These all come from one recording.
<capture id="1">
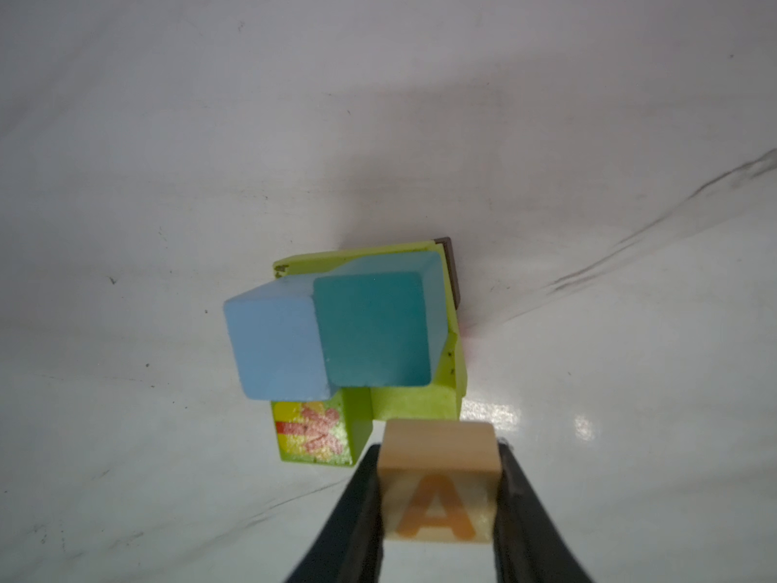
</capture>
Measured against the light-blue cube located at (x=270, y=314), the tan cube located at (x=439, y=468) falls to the right in the image.
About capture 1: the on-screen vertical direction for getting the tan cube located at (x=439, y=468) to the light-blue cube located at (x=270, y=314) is up
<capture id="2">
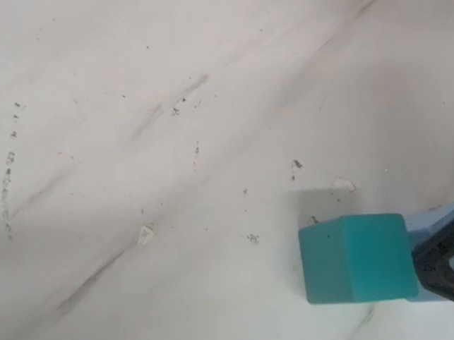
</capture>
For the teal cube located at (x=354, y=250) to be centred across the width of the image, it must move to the left.
